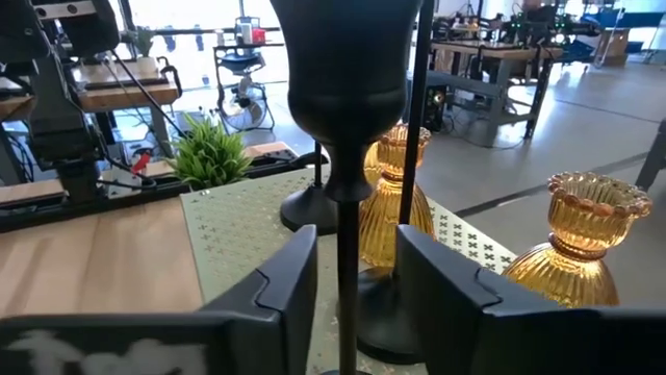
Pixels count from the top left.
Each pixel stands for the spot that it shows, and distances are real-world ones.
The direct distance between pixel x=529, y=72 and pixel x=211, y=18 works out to 3.5 m.
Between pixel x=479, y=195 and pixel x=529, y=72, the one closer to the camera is pixel x=479, y=195.
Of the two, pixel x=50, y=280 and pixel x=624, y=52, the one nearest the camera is pixel x=50, y=280.
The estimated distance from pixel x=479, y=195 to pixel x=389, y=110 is 2.4 m.
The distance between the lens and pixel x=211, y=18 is 4.0 m.
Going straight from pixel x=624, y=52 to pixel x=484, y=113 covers 3.4 m.
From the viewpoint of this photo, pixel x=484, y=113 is 3.3 m away.
